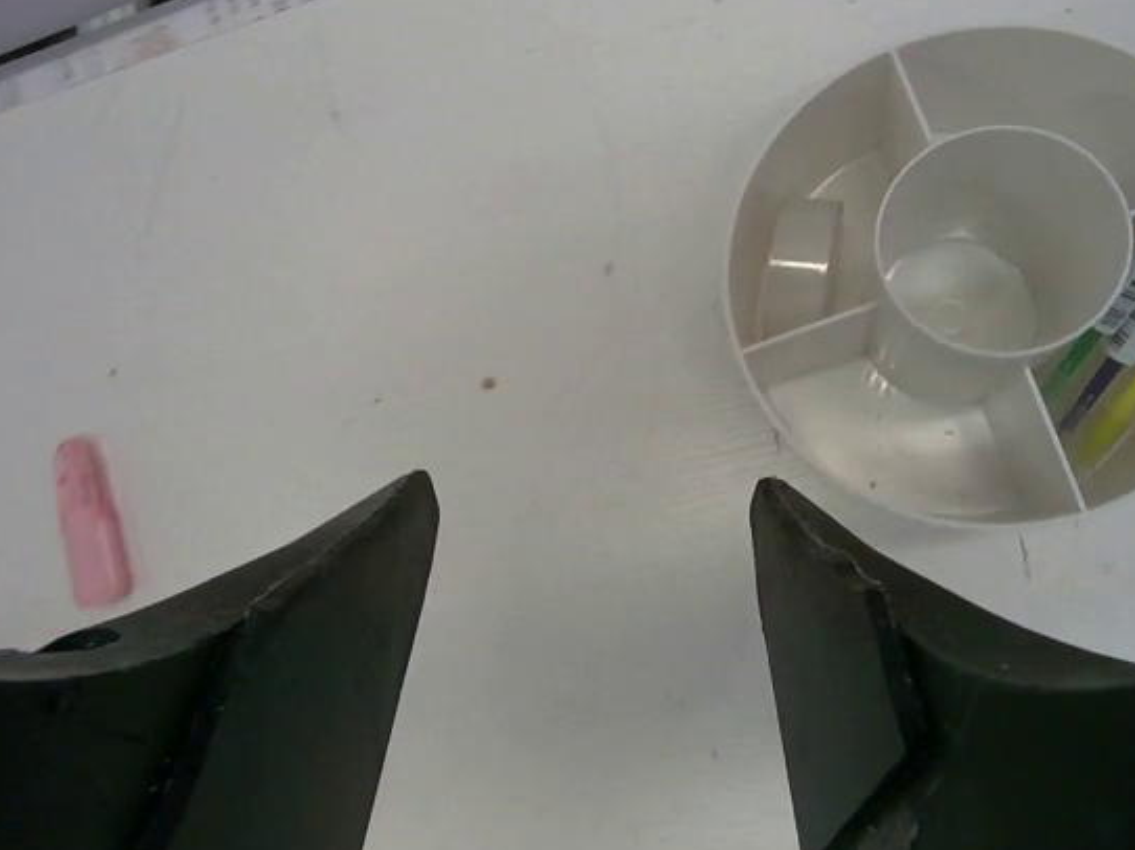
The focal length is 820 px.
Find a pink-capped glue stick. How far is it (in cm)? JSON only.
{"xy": [88, 518], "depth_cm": 39.6}
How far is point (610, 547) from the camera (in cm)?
34.4
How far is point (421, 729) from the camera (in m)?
0.354
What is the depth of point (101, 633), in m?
0.078
